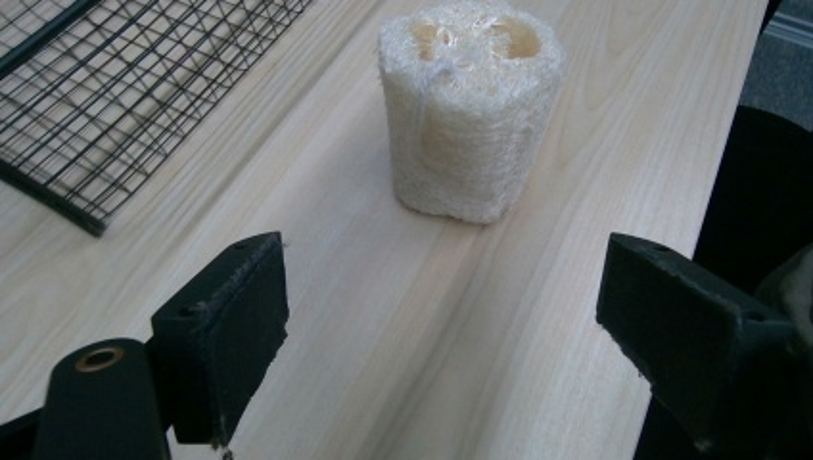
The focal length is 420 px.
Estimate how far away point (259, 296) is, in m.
0.083
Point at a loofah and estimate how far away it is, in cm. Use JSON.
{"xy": [470, 54], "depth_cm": 13.2}
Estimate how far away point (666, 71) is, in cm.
23.2
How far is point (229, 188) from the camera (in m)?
0.205
